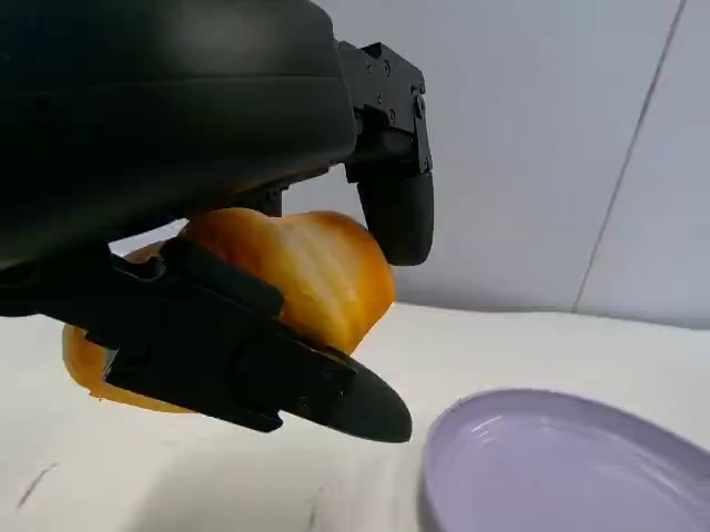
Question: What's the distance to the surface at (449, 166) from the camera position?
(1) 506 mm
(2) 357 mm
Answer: (1) 506 mm

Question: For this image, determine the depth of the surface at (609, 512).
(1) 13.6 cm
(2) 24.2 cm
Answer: (2) 24.2 cm

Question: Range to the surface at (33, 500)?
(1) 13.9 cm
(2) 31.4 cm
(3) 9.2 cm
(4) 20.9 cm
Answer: (4) 20.9 cm

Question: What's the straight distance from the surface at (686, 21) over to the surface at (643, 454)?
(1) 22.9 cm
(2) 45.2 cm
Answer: (2) 45.2 cm

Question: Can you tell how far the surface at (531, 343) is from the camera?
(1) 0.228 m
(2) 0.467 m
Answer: (2) 0.467 m

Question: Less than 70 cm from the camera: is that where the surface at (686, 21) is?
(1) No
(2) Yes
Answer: (2) Yes

